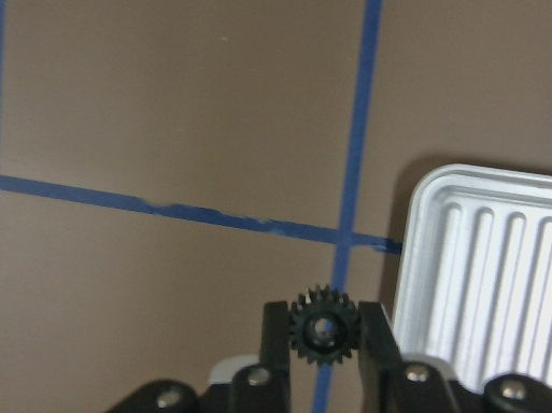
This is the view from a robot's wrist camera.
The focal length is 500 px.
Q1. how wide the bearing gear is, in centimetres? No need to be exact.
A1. It measures about 2 centimeters.

